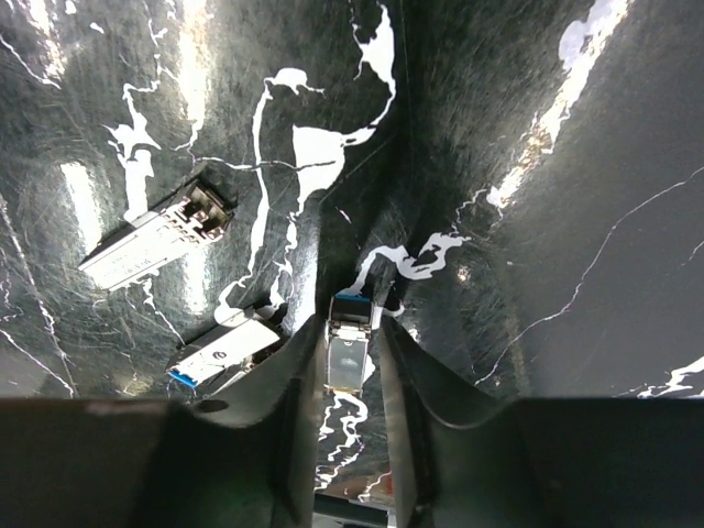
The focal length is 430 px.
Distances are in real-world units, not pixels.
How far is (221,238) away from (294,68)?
2.28 inches

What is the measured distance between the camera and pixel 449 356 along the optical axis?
6.32 inches

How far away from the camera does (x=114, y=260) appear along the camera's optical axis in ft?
0.426

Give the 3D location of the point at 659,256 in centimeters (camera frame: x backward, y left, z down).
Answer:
(-11.6, -8.3, -0.3)

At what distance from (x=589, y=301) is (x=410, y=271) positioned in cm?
5.6

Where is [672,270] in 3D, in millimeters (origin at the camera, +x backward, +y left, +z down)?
(-119, -89, 0)

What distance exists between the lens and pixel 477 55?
86 mm

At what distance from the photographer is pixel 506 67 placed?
8.7cm

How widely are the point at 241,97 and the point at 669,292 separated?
0.130 metres

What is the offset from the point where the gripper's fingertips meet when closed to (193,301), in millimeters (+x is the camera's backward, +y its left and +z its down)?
(-5, 57, -7)

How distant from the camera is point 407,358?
0.103 m

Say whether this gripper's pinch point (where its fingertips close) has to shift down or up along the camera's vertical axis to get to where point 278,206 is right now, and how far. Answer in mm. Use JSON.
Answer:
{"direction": "up", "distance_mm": 37}

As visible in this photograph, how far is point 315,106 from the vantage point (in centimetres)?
9.7

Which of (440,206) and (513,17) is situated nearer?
(513,17)

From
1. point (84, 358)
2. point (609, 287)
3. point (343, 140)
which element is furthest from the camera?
point (84, 358)

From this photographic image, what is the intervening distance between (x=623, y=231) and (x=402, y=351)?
66mm

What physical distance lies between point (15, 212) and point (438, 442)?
0.479 ft

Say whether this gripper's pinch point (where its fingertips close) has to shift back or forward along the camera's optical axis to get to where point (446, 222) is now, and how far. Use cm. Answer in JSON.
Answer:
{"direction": "back", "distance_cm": 3.3}

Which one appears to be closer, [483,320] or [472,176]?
[472,176]

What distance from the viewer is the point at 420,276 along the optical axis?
0.132m

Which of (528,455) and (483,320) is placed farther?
(483,320)

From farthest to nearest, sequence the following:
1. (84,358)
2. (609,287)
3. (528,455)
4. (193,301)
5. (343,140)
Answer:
(84,358), (193,301), (609,287), (343,140), (528,455)

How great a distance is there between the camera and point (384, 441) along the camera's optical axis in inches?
8.67

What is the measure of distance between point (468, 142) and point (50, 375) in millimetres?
225

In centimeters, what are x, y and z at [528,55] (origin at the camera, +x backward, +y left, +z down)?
(-8.4, -3.4, -4.2)

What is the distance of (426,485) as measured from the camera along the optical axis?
0.201 feet

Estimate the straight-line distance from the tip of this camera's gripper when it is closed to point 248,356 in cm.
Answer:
4.4
